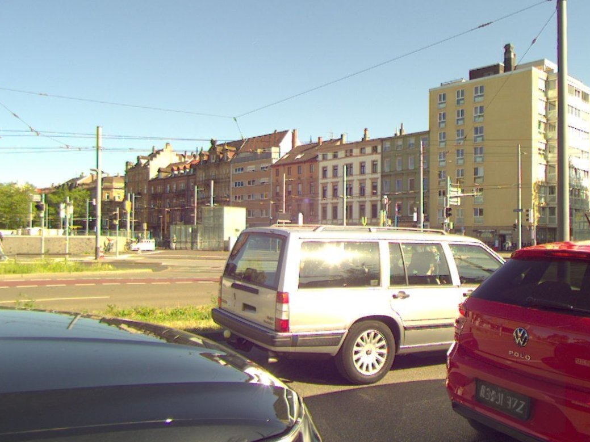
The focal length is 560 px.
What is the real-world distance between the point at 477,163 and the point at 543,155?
846 cm

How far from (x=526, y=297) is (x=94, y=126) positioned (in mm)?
31533

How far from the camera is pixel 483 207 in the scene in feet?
246

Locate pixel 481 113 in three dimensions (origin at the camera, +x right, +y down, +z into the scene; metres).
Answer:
(25.49, -14.08, 75.26)

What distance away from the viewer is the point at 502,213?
239 feet

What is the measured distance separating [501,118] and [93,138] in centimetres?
5740

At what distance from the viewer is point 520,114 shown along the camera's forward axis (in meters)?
71.3

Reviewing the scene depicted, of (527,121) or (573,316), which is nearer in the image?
(573,316)

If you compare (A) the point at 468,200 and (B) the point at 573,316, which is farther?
(A) the point at 468,200

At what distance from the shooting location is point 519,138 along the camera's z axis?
234 ft

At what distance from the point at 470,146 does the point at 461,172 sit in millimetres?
3588

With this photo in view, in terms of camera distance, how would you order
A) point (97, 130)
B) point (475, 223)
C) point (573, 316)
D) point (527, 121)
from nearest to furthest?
point (573, 316) → point (97, 130) → point (527, 121) → point (475, 223)

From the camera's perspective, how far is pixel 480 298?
3.64 meters

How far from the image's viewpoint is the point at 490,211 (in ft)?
243

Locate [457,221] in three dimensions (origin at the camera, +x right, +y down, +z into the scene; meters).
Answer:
(22.92, 0.07, 77.95)

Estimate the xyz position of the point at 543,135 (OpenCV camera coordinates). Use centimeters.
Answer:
(3319, -1091, 7348)

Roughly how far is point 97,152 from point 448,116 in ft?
193

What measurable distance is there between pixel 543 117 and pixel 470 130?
9.54 m

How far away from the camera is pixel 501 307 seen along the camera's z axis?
340 cm

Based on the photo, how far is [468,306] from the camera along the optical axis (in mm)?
3641

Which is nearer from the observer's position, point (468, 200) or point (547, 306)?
point (547, 306)

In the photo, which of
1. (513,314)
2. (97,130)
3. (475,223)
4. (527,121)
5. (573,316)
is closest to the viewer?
(573,316)

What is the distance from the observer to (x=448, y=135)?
3116 inches
